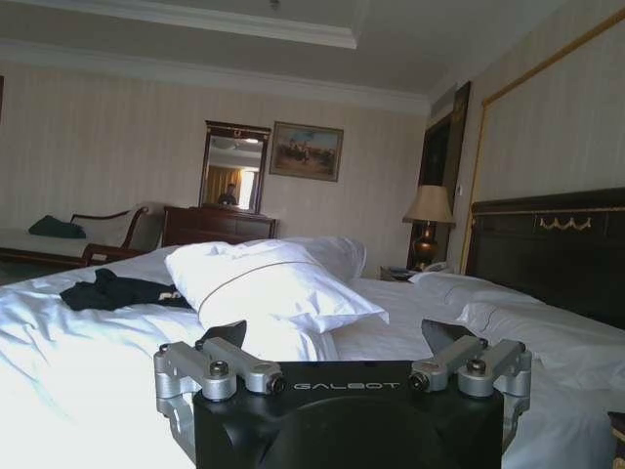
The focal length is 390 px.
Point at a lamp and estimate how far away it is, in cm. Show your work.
Position in the image: (431, 204)
Opposite edges: (421, 185), (436, 252)
Size in the image = √((436 - 421)² + (252 - 185)²) = 69 px
Real size ≈ 54.0 cm
Depth = focal length · real size / size in the image = 390 · 54.0 / 69 = 305.2 cm
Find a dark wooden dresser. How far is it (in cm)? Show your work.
Position in the image: (189, 225)
Opposite edges: (164, 226), (275, 226)
Size in the image = 275 - 164 = 111 px
Real size ≈ 110.4 cm
Depth = focal length · real size / size in the image = 390 · 110.4 / 111 = 387.9 cm
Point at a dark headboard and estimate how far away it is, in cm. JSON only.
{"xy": [554, 248], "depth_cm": 176.4}
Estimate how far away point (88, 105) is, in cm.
414.8
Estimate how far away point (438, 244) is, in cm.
329.6
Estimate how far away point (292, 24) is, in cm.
322.3
